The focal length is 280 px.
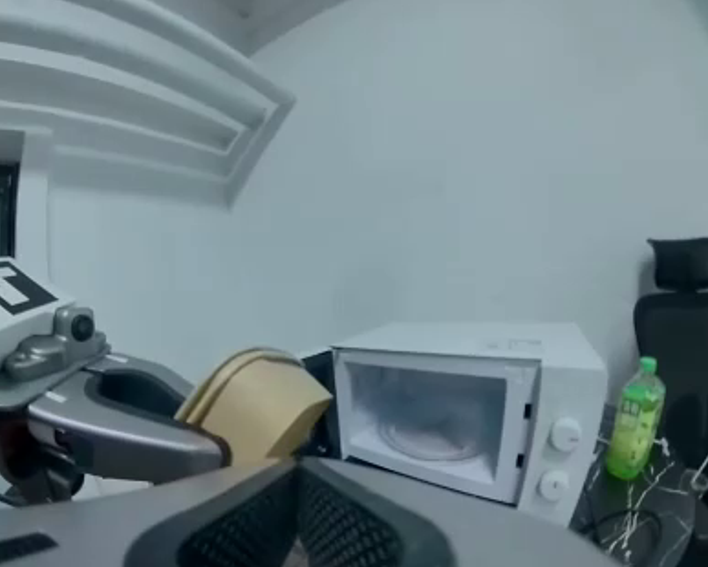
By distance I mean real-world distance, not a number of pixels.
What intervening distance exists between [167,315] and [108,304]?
0.272 metres

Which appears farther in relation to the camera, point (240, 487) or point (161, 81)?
point (161, 81)

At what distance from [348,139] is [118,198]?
1018 mm

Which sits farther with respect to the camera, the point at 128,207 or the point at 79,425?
the point at 128,207

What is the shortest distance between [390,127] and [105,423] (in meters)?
1.209

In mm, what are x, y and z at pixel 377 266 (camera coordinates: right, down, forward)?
(93, -68, 1090)

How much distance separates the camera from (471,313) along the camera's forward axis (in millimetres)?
954

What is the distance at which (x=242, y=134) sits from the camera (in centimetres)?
137.8

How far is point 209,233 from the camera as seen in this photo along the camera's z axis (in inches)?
52.05

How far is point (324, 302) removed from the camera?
3.917 feet

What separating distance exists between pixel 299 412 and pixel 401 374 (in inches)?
21.38

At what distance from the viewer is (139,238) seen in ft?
3.248

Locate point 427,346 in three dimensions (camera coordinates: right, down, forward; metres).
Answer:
(0.122, 0.102, 0.450)

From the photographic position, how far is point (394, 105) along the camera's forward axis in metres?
1.037

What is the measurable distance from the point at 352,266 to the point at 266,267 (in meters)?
0.465

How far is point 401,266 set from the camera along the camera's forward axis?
1.051m

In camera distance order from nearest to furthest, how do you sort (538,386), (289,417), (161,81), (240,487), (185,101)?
(240,487)
(289,417)
(538,386)
(161,81)
(185,101)

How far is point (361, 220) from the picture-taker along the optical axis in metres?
1.114

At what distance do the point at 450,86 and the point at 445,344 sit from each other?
100.5cm

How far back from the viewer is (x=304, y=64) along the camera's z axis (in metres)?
1.198

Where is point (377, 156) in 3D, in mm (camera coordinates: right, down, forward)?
(103, -503, 1075)

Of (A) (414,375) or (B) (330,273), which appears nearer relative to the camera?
(A) (414,375)

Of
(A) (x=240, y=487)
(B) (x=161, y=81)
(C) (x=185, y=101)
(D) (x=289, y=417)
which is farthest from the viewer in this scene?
(C) (x=185, y=101)
